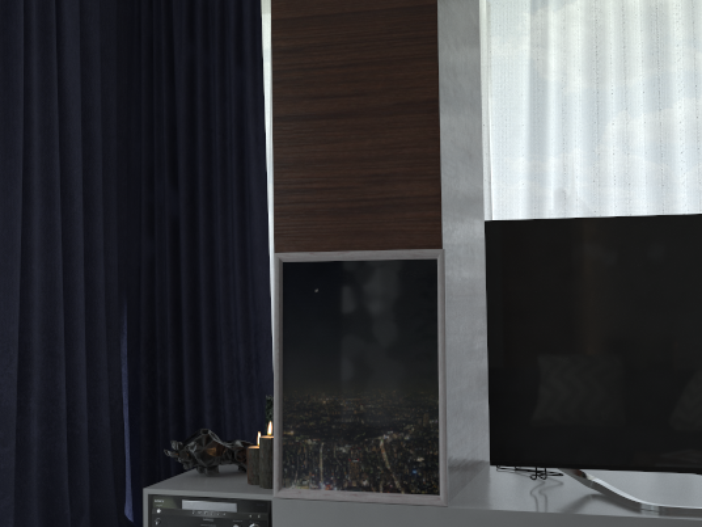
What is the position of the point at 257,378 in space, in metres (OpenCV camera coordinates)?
(-0.40, 0.49, 4.91)

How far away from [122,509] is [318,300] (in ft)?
6.86

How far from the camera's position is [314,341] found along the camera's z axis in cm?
333

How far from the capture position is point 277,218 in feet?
11.1

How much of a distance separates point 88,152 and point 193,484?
5.68 ft

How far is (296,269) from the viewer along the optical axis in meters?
3.36

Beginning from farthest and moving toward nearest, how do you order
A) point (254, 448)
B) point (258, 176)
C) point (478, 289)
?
point (258, 176), point (478, 289), point (254, 448)

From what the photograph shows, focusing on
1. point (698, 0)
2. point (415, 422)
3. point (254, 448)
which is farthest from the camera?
point (698, 0)

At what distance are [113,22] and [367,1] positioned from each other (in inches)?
76.6

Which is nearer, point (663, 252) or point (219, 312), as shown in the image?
point (663, 252)

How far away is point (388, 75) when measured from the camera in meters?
3.31

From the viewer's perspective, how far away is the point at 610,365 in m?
3.28

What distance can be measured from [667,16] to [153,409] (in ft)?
8.78

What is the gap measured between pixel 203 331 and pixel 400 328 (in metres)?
1.81

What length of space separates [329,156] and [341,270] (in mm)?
332

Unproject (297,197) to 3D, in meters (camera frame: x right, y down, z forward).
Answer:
(-0.16, -0.19, 3.37)

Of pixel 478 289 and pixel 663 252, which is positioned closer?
pixel 663 252

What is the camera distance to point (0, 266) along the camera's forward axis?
4065 millimetres

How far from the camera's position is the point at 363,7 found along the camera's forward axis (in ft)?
10.9

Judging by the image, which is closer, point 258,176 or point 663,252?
point 663,252

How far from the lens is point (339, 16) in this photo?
132 inches

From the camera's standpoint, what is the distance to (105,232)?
4.89m

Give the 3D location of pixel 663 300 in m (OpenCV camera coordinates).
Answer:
(0.85, 0.10, 3.25)
